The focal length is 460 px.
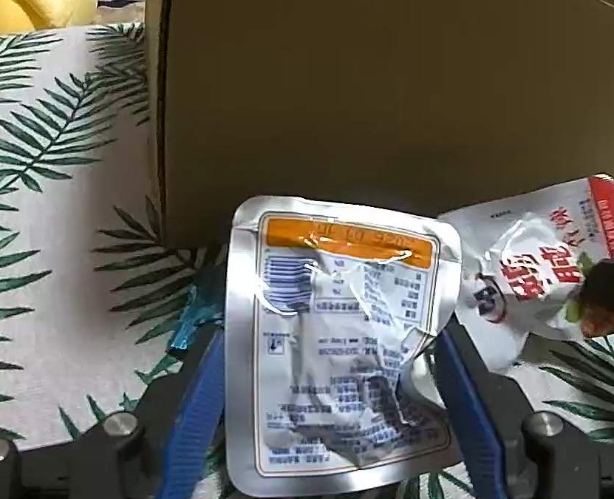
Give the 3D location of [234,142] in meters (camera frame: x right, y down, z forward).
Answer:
(-0.023, -0.033, 0.139)

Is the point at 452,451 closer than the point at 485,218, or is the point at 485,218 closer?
the point at 452,451

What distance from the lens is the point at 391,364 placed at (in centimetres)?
11.4

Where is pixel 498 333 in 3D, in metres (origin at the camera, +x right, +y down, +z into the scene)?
(0.065, 0.030, 0.145)

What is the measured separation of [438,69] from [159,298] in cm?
12.3

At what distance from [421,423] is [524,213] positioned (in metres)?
0.10

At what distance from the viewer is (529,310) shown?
149mm

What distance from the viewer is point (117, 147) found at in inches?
8.05

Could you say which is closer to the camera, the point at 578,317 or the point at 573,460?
the point at 573,460

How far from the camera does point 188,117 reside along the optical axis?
12.7 centimetres

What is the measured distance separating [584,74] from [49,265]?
232 millimetres

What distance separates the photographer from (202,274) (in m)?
0.16

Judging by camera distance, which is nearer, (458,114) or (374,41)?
(374,41)

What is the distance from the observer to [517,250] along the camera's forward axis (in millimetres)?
158

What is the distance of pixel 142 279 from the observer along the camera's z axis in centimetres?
15.6

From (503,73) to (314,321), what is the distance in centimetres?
11.3

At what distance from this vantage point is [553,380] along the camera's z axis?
158mm

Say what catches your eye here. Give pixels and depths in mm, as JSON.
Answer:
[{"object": "silver pouch", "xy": [341, 349], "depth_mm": 114}, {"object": "box", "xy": [385, 60], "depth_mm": 130}, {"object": "white pouch", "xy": [527, 275], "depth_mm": 153}]
